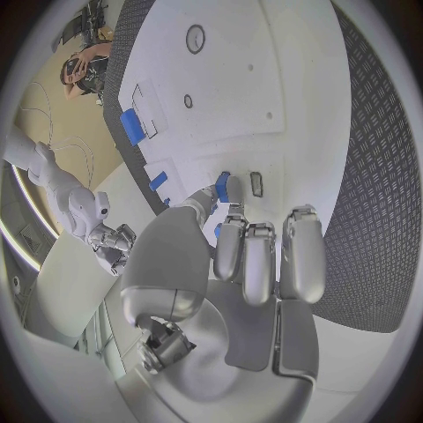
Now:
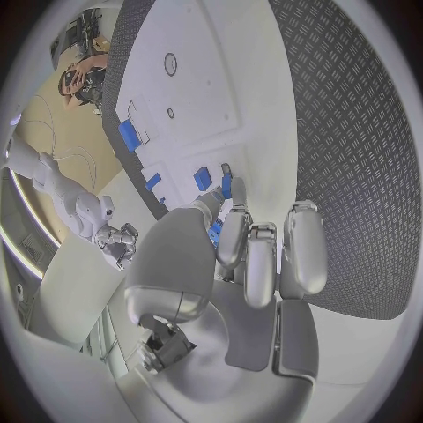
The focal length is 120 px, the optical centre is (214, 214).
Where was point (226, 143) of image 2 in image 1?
[262, 147]
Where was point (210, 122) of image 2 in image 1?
[244, 118]
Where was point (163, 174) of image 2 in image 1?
[170, 173]
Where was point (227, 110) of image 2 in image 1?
[272, 108]
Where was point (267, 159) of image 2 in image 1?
[309, 175]
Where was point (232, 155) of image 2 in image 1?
[268, 164]
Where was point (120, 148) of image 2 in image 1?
[121, 141]
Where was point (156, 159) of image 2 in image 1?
[163, 155]
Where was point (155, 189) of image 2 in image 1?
[160, 190]
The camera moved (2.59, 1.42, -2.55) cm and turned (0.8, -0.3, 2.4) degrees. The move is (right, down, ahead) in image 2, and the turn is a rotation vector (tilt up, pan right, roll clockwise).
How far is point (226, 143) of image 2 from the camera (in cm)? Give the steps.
Same point in image 1: (262, 147)
Lens distortion: too large to triangulate
Depth ≈ 11.6 cm
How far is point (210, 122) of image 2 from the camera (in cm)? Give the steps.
Same point in image 1: (244, 118)
Lens distortion: too large to triangulate
Depth ≈ 10.7 cm
